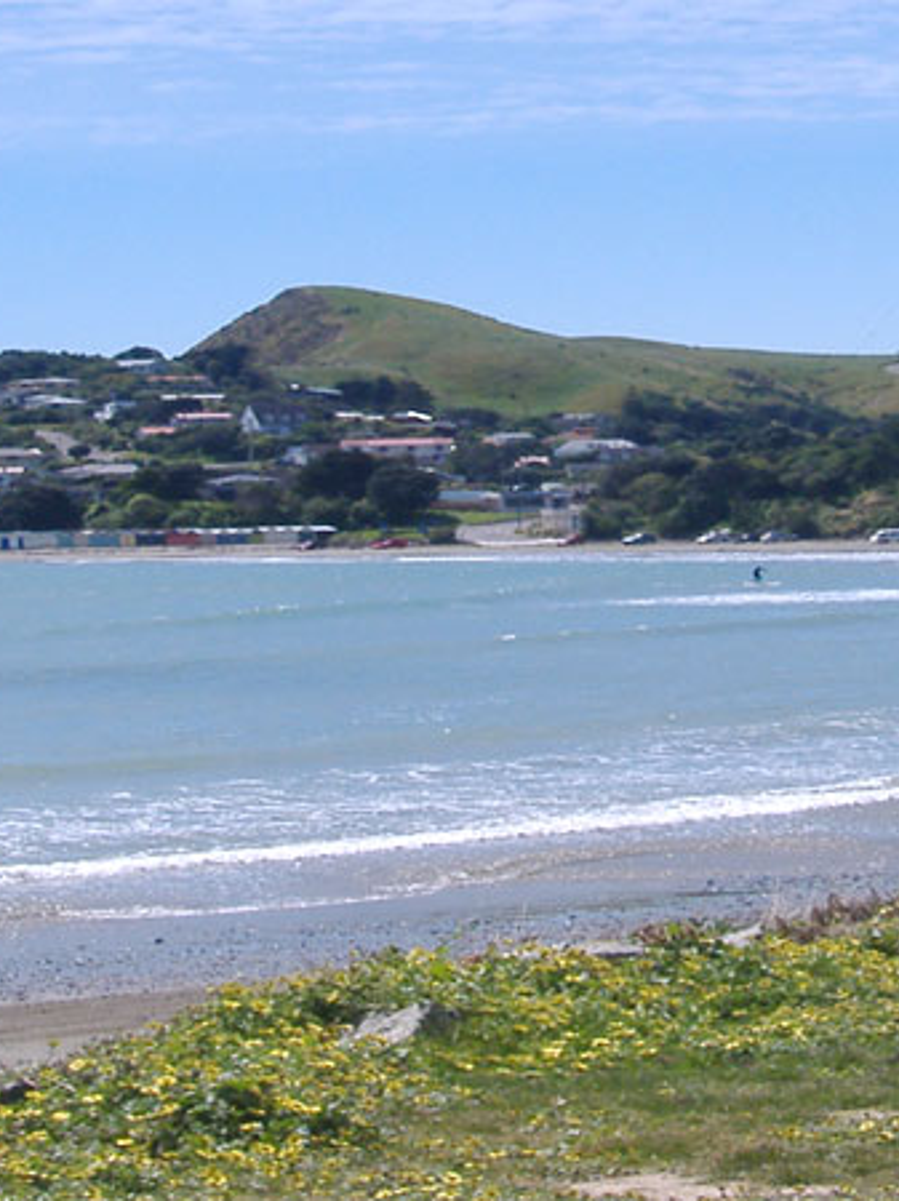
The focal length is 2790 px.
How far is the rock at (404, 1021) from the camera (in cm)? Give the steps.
Endpoints: (344, 1036), (463, 1015)
Real span ≈ 31.4 cm
Apparent span = √((463 - 344)² + (1036 - 1015)²) = 121 px
Depth = focal length · real span / apparent span = 2790 · 31.4 / 121 = 724.0 cm
